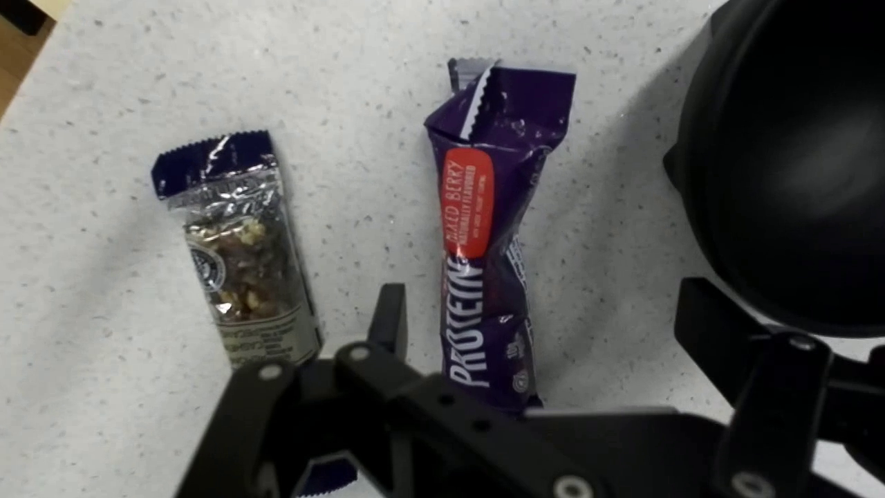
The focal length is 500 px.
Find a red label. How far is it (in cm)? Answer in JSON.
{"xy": [468, 171], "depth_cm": 16.6}
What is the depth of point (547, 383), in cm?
23.1
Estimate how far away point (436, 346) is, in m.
0.221
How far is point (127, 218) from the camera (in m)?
0.193
